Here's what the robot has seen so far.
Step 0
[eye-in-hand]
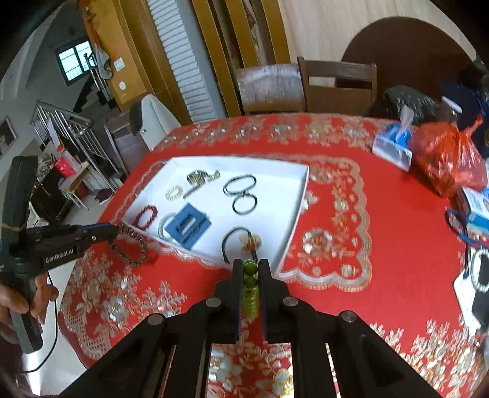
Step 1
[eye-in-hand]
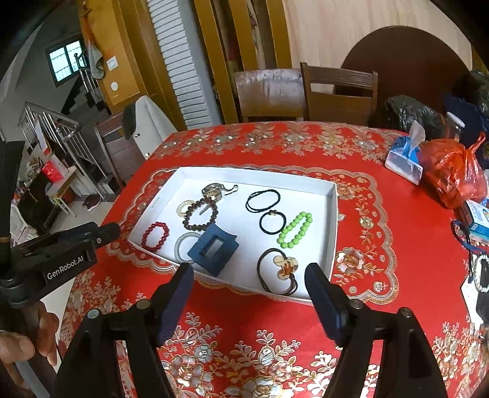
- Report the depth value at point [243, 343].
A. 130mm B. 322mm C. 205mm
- C
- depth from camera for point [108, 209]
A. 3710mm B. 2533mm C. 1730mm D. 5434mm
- C
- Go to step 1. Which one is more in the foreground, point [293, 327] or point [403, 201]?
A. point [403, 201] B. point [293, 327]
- B
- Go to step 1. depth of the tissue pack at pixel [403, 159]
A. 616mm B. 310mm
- B
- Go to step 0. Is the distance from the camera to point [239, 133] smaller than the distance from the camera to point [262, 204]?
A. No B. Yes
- A
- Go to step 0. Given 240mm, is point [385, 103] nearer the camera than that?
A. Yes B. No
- B
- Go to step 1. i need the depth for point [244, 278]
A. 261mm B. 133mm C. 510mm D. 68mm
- A
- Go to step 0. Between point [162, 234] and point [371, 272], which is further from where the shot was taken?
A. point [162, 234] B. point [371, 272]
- A
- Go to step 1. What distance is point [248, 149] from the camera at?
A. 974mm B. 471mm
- B
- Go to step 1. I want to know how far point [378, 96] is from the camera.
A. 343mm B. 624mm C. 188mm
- B
